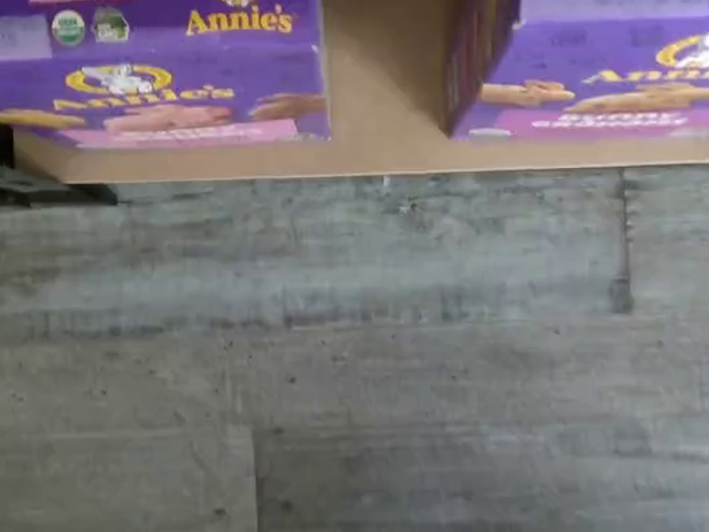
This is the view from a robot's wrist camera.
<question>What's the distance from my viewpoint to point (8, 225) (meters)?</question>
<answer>Around 0.517 m.</answer>
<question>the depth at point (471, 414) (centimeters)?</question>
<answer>Around 50.6 cm.</answer>
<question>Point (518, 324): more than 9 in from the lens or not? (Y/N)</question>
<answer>Y.</answer>
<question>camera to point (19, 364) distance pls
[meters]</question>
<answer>Around 0.513 m.</answer>
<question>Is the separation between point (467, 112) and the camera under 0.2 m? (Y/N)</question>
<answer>N.</answer>
